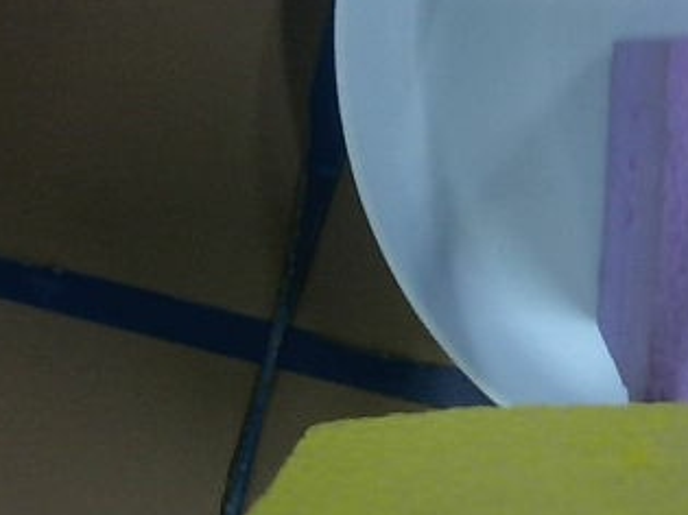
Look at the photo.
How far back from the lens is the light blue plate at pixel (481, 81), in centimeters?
21.4
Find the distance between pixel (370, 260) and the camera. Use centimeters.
22.9
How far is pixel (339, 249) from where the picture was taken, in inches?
9.0
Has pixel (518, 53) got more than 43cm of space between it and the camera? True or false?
False.
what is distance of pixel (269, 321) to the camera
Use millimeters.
234
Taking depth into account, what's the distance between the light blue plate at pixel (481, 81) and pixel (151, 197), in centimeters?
7.8
